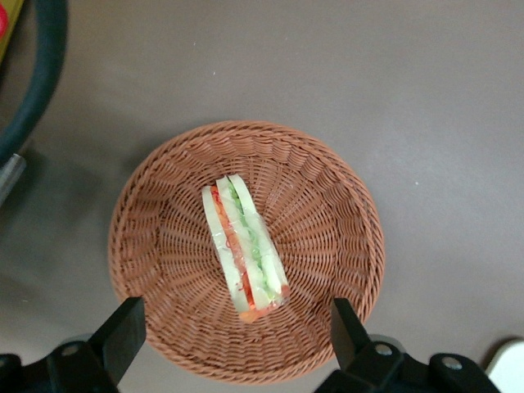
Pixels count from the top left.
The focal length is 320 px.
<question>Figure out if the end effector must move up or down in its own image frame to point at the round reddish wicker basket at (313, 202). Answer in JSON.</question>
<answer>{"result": "up"}</answer>
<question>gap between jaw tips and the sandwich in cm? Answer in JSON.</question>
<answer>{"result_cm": 11.8}</answer>
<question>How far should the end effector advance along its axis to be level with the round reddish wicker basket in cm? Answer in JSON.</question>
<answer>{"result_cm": 20.6}</answer>
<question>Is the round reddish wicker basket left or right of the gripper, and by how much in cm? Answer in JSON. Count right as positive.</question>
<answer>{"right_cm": 7.0}</answer>
